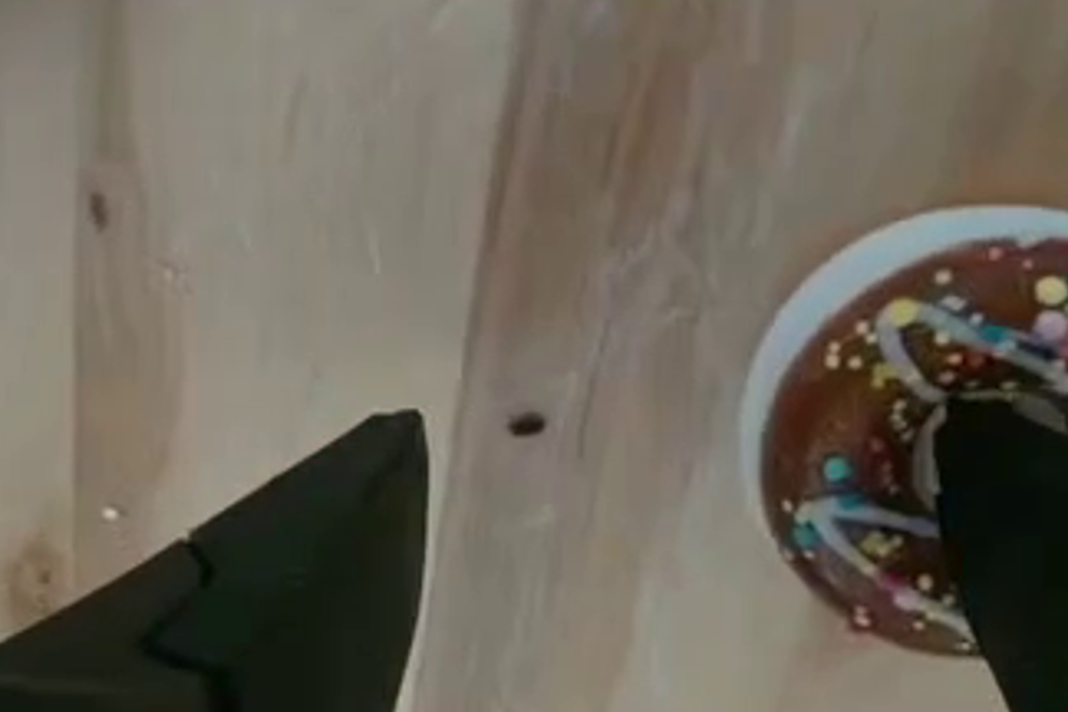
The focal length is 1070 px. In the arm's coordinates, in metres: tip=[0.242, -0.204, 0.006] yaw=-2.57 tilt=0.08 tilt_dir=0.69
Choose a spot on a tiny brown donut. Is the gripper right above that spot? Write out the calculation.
Tiny brown donut: pixel (858, 420)
Where the gripper would land: (672, 340)
Gap right in the image ~ 0.019 m
Gap up in the image ~ 0.001 m
Image right, in the arm's axes = (cos(yaw), sin(yaw)) = (cos(-2.57), sin(-2.57)) = (-0.841, -0.541)
Image up, in the arm's axes = (-sin(yaw), cos(yaw)) = (0.541, -0.841)
Move = gap right * image right + gap up * image up = 0.019 * (-0.841, -0.541) + 0.001 * (0.541, -0.841) = (-0.015, -0.011) m
Goal = tip + move = (0.242, -0.204) + (-0.015, -0.011) = (0.227, -0.215) m
Distance to move = sqrt((-0.015)**2 + (-0.011)**2) = 0.019 m
Lined up (within 0.02 m)? 0.019 < 0.02, so yes
